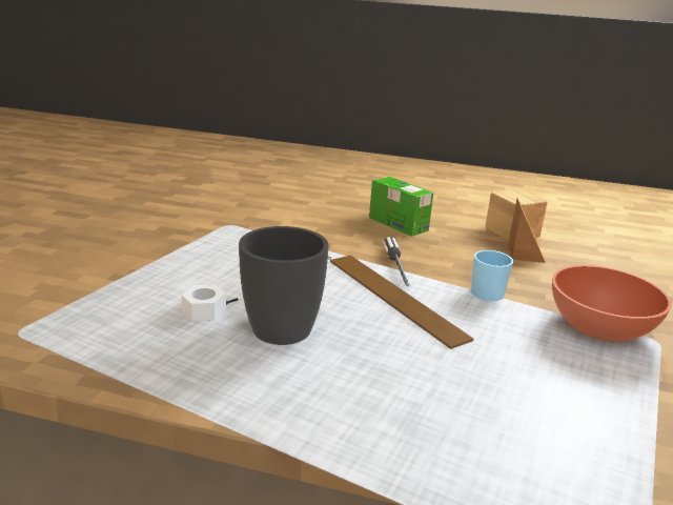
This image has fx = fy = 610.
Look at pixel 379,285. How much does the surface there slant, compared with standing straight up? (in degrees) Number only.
90

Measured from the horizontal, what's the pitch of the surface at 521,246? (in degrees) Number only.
89

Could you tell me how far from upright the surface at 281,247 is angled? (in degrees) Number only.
2

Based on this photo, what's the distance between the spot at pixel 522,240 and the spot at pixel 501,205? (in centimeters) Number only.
8.5

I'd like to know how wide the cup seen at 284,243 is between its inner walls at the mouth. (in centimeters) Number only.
7.4

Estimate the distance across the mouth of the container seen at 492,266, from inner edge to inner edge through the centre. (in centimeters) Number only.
3.9

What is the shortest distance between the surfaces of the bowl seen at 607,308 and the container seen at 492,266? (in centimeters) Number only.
4.5

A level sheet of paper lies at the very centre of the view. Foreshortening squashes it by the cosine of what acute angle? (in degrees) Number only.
65

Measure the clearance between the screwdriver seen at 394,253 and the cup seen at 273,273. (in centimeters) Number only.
12.6

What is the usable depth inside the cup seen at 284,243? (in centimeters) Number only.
8.7

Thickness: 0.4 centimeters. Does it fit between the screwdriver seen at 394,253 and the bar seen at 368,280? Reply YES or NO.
YES

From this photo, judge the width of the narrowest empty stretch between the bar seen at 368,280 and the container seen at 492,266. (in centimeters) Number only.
6.9

